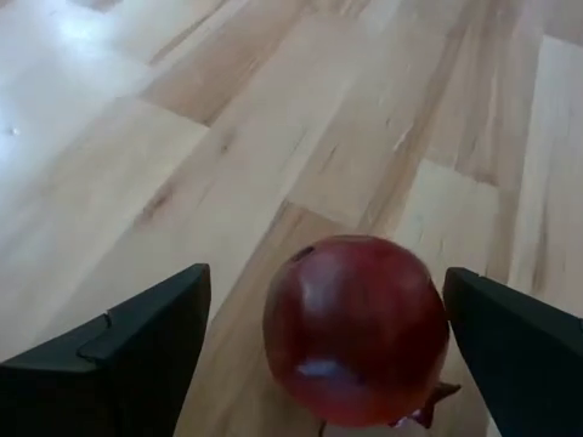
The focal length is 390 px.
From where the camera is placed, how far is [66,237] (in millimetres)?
134

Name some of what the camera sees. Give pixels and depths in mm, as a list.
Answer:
- dark red fruit (356, 328): 87 mm

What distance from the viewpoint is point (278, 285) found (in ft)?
0.33

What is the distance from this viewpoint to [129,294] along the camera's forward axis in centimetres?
12.6

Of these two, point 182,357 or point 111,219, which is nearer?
point 182,357

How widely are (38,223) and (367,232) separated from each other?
11.8 cm

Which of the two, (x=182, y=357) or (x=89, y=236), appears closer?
(x=182, y=357)

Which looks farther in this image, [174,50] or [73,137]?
[174,50]

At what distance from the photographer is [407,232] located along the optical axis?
151 mm

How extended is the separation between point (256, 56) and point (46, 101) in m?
0.10

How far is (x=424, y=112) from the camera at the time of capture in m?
0.19

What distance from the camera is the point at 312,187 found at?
158 mm

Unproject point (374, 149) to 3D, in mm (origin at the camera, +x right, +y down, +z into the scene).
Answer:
(37, -30, 173)

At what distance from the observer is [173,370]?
81mm

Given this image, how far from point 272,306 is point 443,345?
0.142ft

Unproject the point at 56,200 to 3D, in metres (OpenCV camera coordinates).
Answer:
(-0.085, -0.006, 0.142)

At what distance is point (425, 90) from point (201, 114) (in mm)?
114

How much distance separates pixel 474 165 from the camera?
174 mm
